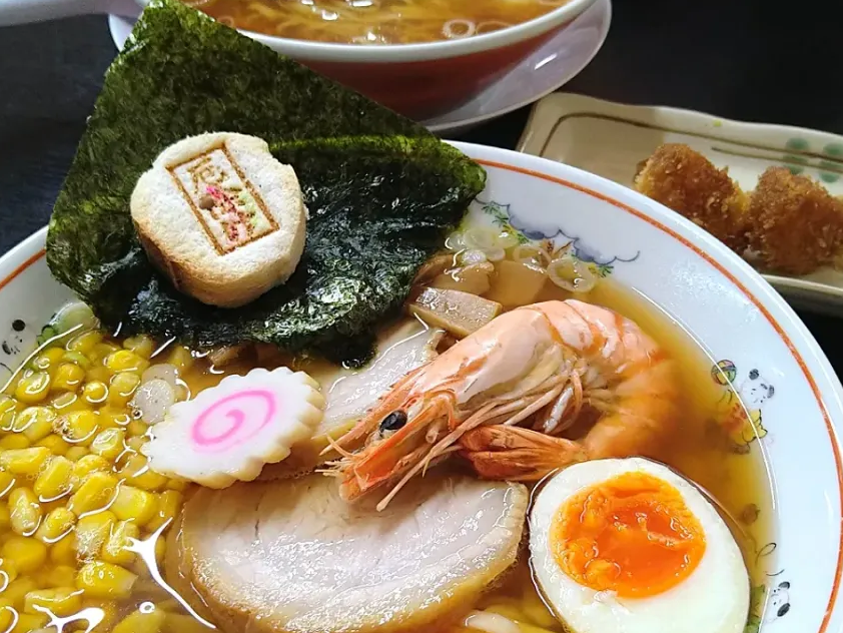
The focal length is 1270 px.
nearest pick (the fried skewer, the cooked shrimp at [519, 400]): The cooked shrimp.
